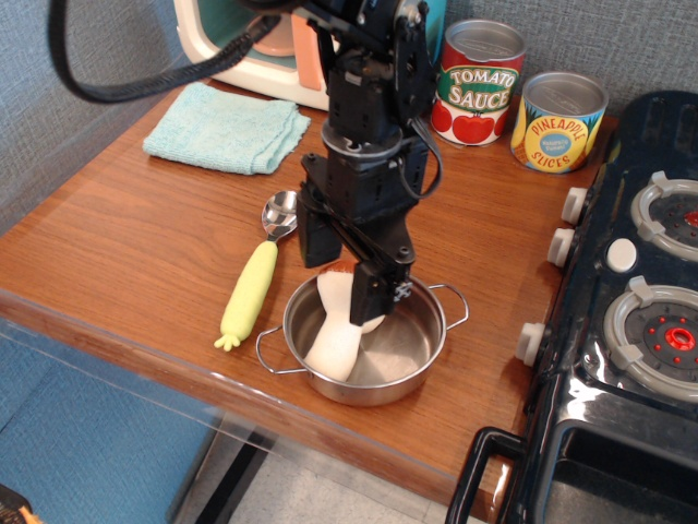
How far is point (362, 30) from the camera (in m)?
0.26
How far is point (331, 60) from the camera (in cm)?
31.2
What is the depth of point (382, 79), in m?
0.29
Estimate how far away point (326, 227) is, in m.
0.40
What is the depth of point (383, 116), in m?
0.31
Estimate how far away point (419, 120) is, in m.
0.34
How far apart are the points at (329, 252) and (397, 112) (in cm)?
13.2
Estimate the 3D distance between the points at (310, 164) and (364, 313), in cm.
9.1
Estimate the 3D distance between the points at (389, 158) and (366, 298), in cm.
7.5
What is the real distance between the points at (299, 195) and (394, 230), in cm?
7.1
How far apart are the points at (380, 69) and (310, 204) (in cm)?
10.3
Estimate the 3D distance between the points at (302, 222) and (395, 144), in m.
0.09
